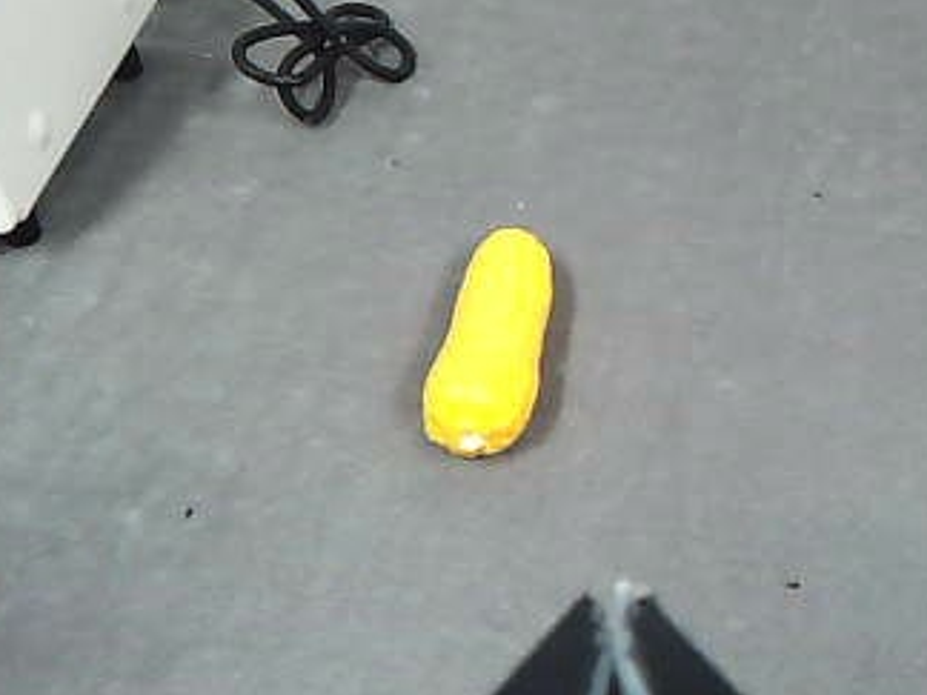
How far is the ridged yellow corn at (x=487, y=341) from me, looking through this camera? 53.9 centimetres
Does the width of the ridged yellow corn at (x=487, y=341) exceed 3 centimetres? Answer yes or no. yes
